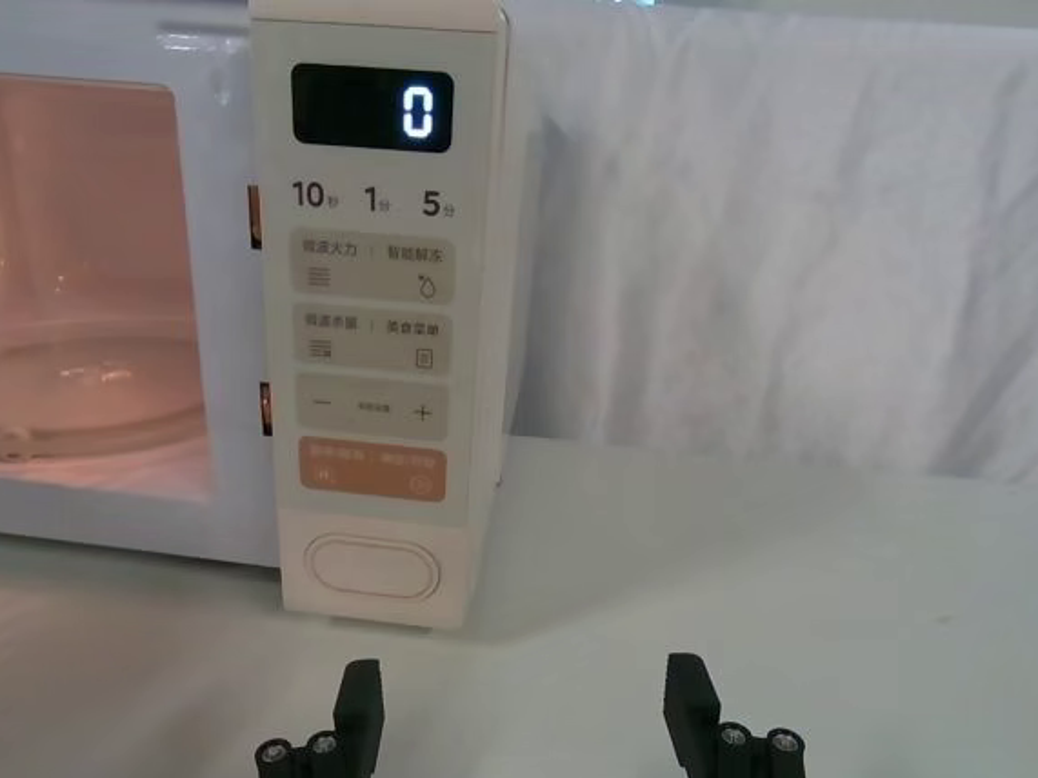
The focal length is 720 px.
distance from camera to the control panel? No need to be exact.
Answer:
About 0.30 m.
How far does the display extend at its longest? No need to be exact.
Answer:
That's around 0.05 m.
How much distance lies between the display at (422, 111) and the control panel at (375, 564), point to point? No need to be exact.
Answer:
Approximately 0.17 m.
